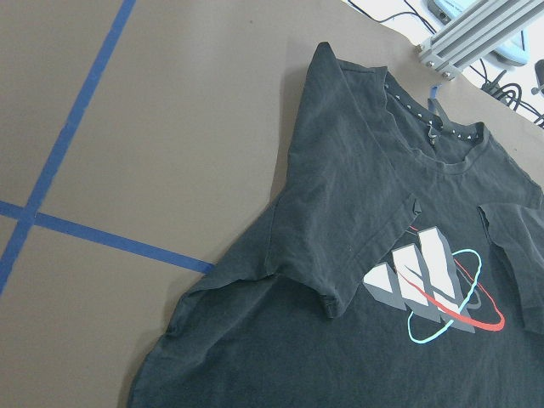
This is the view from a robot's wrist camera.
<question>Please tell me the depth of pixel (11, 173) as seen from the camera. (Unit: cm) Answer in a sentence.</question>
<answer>Along the camera's viewing axis, pixel (11, 173) is 29.3 centimetres out.</answer>
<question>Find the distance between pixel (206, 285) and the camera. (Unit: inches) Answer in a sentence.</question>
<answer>In camera coordinates, pixel (206, 285) has a depth of 12.8 inches.</answer>
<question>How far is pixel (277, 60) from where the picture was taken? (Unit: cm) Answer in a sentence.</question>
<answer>The camera is separated from pixel (277, 60) by 45.1 centimetres.</answer>
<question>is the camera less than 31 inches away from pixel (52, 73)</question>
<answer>yes</answer>
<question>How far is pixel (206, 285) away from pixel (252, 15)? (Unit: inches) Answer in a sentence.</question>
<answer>Taking depth into account, pixel (206, 285) and pixel (252, 15) are 12.3 inches apart.</answer>
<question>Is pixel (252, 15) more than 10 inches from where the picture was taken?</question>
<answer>yes</answer>
